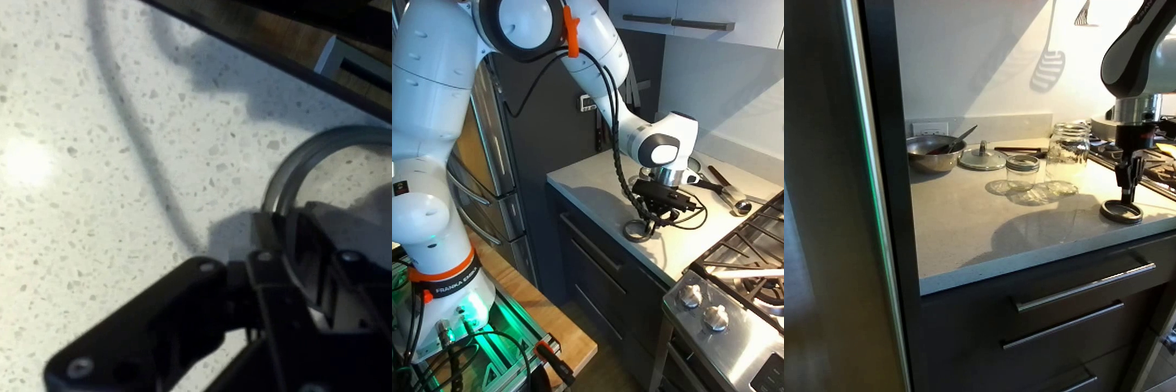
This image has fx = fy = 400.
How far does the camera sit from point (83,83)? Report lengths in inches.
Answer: 6.7 in.
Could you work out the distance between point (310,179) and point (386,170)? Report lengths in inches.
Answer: 1.5 in.
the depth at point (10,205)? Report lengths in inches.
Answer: 6.9 in.
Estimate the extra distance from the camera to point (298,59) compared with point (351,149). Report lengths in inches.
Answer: 34.2 in.
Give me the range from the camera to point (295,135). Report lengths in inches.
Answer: 7.0 in.
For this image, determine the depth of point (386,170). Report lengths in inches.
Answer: 7.3 in.
